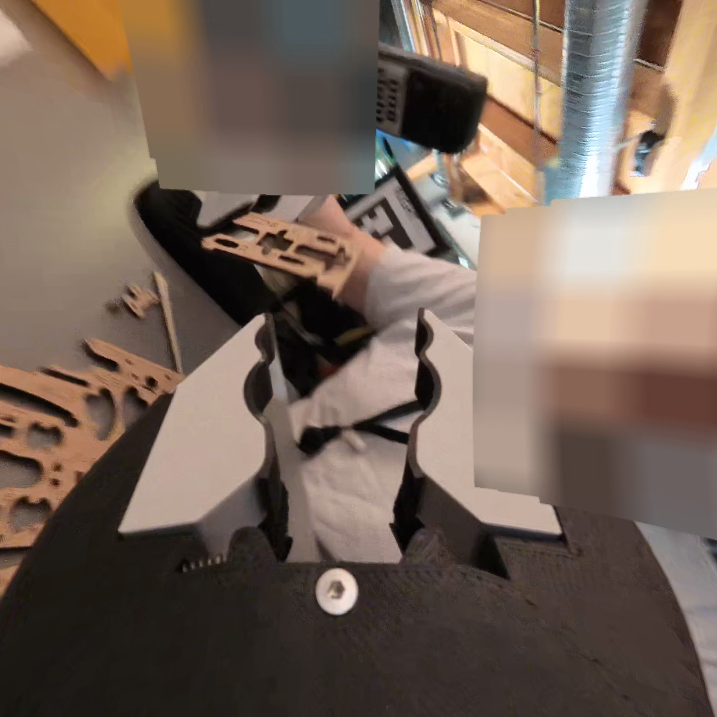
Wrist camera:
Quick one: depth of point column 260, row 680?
about 4.4 centimeters
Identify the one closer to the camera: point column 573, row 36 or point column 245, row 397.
point column 245, row 397
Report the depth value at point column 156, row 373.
about 23.2 centimeters
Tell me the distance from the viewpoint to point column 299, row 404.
about 50.5 centimeters
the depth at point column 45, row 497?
about 14.6 centimeters
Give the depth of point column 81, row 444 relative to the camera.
about 16.8 centimeters
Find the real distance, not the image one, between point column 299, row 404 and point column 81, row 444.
about 34.1 centimeters
